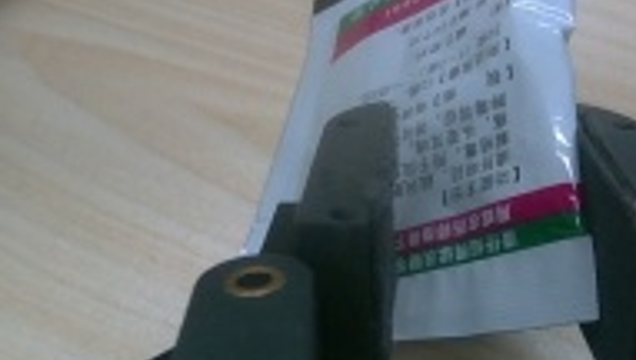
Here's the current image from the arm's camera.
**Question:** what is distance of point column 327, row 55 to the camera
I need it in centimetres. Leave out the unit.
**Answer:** 14.3

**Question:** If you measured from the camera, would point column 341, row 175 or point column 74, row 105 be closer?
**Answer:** point column 341, row 175

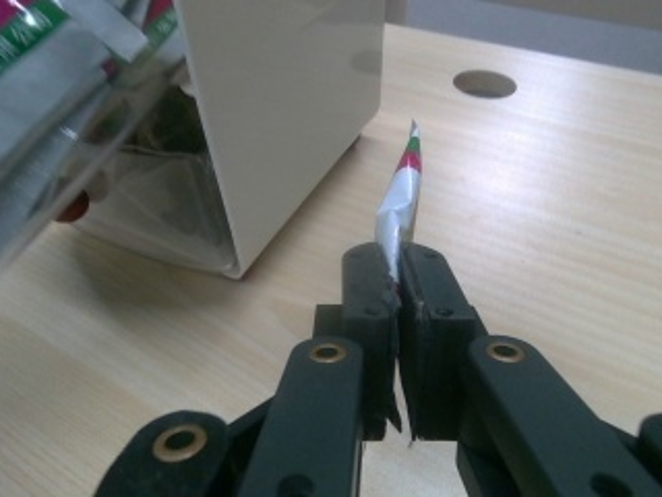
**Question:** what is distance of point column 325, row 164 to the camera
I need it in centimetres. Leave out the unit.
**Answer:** 23.8

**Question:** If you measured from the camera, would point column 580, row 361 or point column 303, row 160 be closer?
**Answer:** point column 580, row 361

